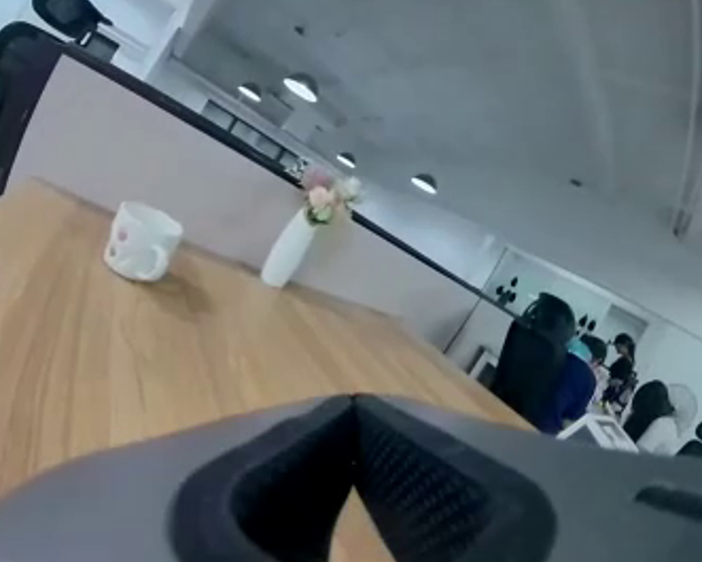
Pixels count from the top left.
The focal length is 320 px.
Tell me which of the surface at (601,28) and the surface at (240,168) is more distant from the lens.
Options: the surface at (240,168) | the surface at (601,28)

the surface at (601,28)

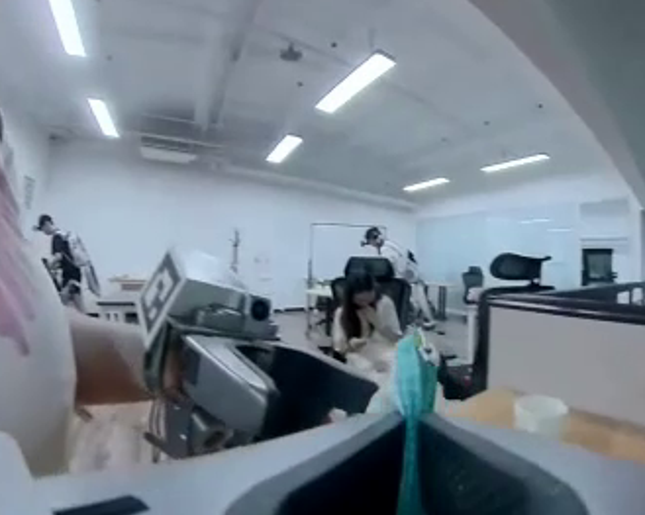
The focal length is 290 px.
Tell me which of the surface at (444,159) and the surface at (318,249) is more distant from the lens.
Options: the surface at (444,159) | the surface at (318,249)

the surface at (444,159)

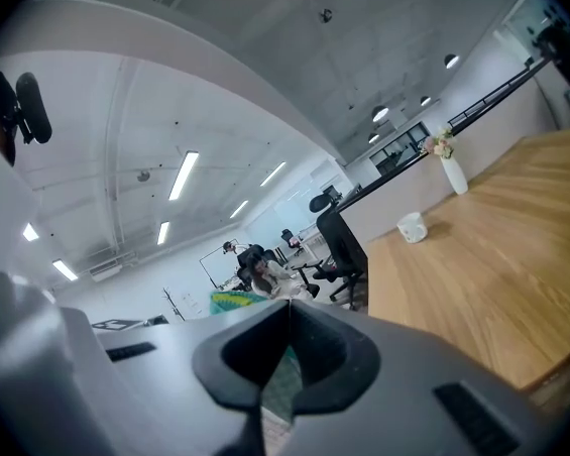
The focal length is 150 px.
Tell me which of the surface at (191,136) and the surface at (334,162) is more distant from the lens.
Options: the surface at (191,136) | the surface at (334,162)

the surface at (334,162)

